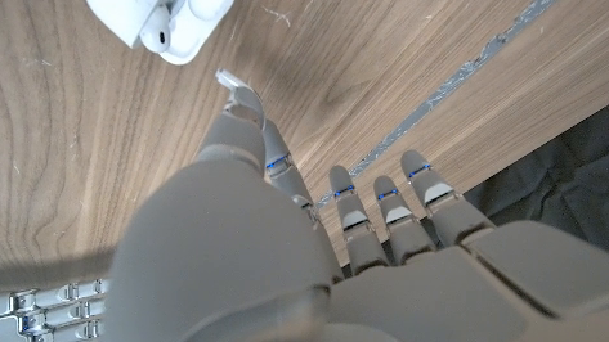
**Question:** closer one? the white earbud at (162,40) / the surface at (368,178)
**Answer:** white earbud at (162,40)

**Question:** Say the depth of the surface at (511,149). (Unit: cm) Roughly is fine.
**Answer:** 41

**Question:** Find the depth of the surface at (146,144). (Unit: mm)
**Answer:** 244

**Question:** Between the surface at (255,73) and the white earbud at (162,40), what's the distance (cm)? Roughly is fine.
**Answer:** 7

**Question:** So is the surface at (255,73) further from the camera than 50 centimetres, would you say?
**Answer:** no

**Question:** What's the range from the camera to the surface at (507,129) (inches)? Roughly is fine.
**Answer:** 14

